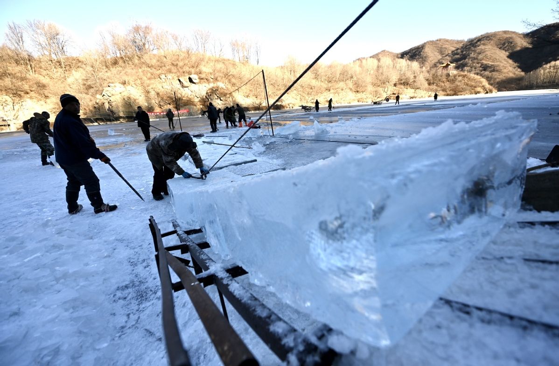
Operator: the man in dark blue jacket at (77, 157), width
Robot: Somewhere near 0.65 metres.
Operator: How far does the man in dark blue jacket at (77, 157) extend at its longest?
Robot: Approximately 1.70 metres.
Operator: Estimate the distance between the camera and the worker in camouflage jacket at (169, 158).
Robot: Its depth is about 4.13 metres.
